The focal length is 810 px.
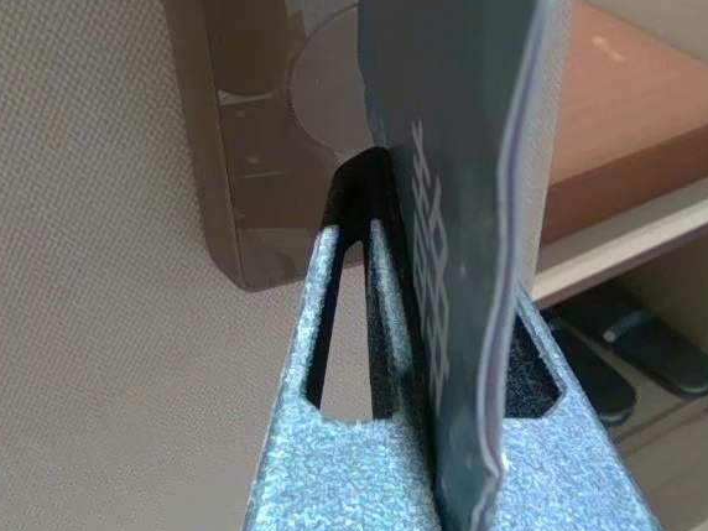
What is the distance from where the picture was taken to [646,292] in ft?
3.99

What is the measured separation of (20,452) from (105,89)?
10.8 cm

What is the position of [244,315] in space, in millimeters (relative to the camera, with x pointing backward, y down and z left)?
(-223, 14, 30)

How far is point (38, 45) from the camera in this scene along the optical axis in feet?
0.51

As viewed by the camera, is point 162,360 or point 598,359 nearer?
point 162,360

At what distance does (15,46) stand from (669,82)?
35.41 inches

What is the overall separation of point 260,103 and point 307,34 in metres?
0.02

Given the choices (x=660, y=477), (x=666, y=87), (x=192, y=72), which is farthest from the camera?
(x=660, y=477)

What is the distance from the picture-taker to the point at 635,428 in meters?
1.12

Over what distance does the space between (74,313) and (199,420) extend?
58 millimetres

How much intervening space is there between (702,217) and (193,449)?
77.8 centimetres

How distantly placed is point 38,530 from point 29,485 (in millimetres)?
20

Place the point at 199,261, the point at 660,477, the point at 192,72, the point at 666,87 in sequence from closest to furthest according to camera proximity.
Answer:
the point at 192,72 < the point at 199,261 < the point at 666,87 < the point at 660,477

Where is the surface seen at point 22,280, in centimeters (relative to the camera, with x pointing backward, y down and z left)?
(-18.7, 0.4, 7.8)

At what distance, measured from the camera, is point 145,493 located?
24.9 cm

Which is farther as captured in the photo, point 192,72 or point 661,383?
point 661,383

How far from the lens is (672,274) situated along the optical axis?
1.16m

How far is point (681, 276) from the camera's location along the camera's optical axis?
1.14 meters

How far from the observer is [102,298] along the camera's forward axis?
0.654 ft

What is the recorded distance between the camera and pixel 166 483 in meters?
0.25

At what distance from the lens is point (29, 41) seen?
0.15 m

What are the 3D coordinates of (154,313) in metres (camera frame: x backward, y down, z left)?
(-0.209, 0.013, 0.052)

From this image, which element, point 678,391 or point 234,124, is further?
point 678,391
